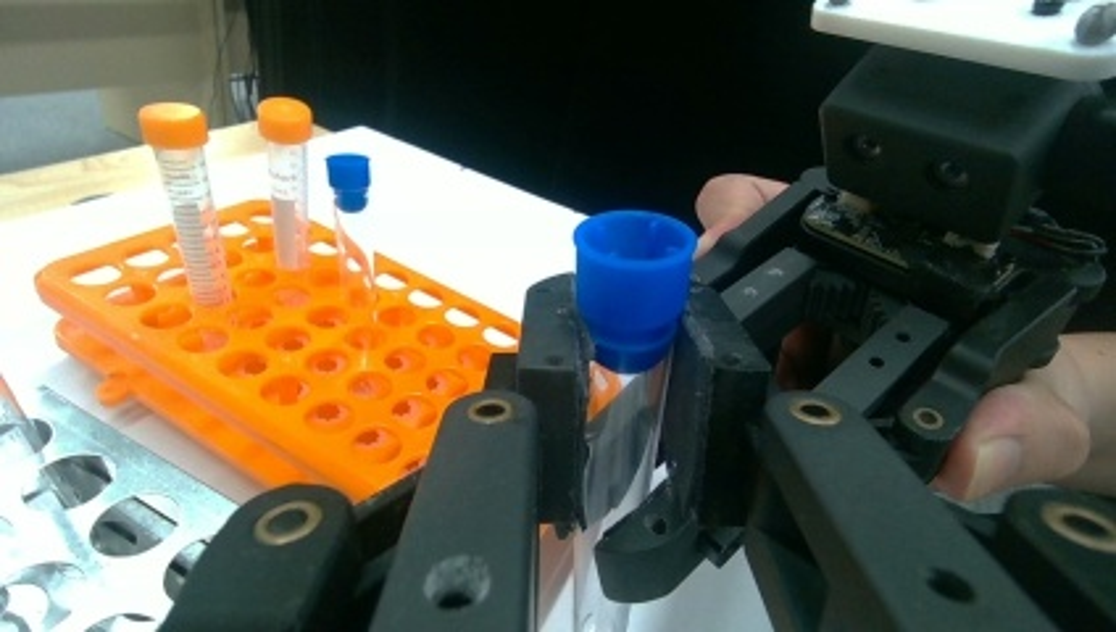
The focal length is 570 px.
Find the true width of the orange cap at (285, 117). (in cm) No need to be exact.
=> 2 centimeters
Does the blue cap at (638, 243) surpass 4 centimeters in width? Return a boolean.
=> false
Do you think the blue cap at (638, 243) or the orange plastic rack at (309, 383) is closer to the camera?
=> the blue cap
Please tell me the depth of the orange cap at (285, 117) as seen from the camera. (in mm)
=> 235 millimeters
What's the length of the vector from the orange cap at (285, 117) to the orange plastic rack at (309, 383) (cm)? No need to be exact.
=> 11 centimeters
